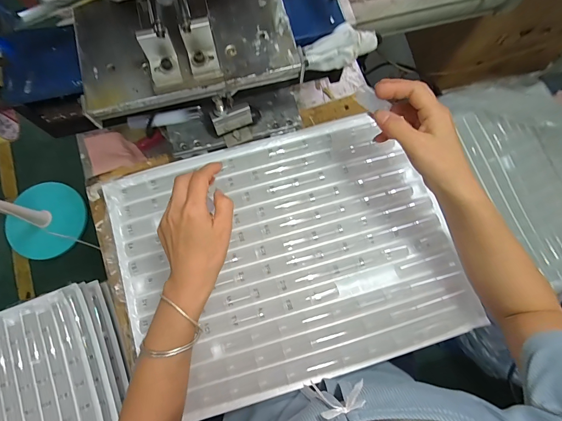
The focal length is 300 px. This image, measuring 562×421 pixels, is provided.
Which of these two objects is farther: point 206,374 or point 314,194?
point 314,194

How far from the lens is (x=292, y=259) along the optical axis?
42.3cm

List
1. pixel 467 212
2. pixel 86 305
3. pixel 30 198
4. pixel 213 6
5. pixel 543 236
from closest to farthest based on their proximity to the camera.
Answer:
1. pixel 467 212
2. pixel 213 6
3. pixel 86 305
4. pixel 543 236
5. pixel 30 198

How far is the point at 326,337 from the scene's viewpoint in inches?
15.78

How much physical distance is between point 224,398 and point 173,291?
0.19 metres

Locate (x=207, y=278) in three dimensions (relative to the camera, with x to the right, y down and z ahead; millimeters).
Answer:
(-72, 66, 291)

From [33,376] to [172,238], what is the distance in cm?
43.9

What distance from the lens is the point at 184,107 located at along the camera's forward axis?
1.455 ft

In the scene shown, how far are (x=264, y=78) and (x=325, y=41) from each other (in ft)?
0.34

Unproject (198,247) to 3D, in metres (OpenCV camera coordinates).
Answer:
(-0.078, 0.036, 0.287)

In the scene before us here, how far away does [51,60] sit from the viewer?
1.242ft

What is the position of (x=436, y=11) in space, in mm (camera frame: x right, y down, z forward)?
(227, -292, 464)

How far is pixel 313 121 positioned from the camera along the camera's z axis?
513mm

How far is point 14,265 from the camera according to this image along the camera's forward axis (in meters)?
1.03

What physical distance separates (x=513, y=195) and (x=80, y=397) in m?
0.97

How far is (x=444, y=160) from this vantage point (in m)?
0.29

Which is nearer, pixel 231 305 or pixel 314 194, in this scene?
pixel 231 305

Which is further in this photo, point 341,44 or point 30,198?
point 30,198

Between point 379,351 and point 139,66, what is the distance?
463 mm

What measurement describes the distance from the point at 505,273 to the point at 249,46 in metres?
0.38

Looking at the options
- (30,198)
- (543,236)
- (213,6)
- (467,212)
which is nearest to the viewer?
(467,212)

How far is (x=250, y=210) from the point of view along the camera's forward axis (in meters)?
0.43

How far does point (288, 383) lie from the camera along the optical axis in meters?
0.39
